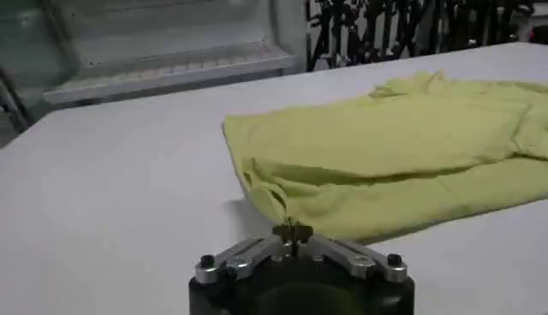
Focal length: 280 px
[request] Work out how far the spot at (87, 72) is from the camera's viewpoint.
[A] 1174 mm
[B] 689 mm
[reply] [A]
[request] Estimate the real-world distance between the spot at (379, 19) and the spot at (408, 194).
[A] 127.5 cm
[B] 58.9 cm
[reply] [A]
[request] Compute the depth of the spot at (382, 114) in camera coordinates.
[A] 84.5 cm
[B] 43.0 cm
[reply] [B]
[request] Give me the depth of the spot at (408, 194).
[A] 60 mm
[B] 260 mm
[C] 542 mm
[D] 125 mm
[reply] [B]
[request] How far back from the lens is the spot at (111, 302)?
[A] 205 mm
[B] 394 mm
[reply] [A]
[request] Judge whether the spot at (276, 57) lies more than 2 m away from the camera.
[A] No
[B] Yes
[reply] [A]
